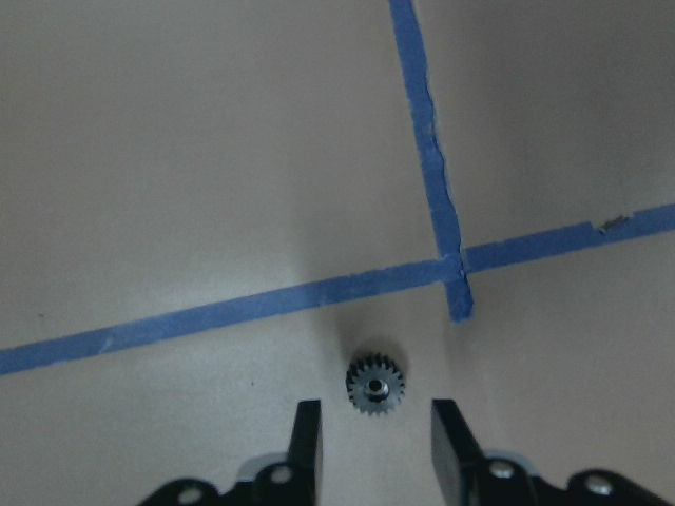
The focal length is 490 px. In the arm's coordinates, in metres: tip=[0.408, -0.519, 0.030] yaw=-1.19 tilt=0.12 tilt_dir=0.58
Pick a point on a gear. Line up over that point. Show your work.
Gear: at (375, 385)
Going straight down, the gripper lands at: (372, 401)
Error right in the picture ≈ 0.002 m
Error up in the picture ≈ 0.007 m
Picture right, in the arm's axes = (cos(yaw), sin(yaw)) = (cos(-1.19), sin(-1.19)) = (0.372, -0.928)
Picture up, in the arm's axes = (-sin(yaw), cos(yaw)) = (0.928, 0.372)
Move = error right × picture right + error up × picture up = 0.002 × (0.372, -0.928) + 0.007 × (0.928, 0.372) = (0.007, 0.001) m
New position = tip + move = (0.408, -0.519) + (0.007, 0.001) = (0.415, -0.518) m
Distance to move = √(0.007² + 0.001²) = 0.007 m
Already lined up (within 0.02 m)? 0.007 < 0.02, so yes
